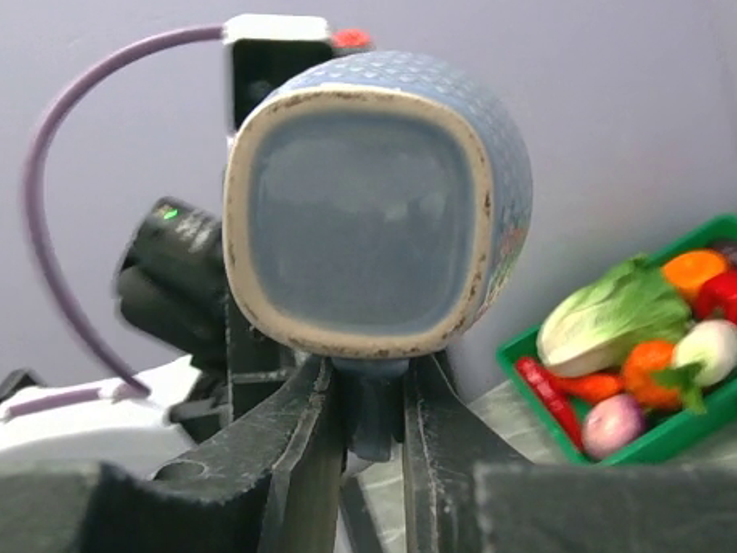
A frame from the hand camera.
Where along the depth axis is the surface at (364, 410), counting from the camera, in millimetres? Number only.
126
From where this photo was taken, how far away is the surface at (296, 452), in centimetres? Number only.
8.2
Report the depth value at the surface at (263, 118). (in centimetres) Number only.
9.9
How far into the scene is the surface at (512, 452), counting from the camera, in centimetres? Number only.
8.2
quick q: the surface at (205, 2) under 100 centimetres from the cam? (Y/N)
Y
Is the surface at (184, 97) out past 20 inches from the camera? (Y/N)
Y
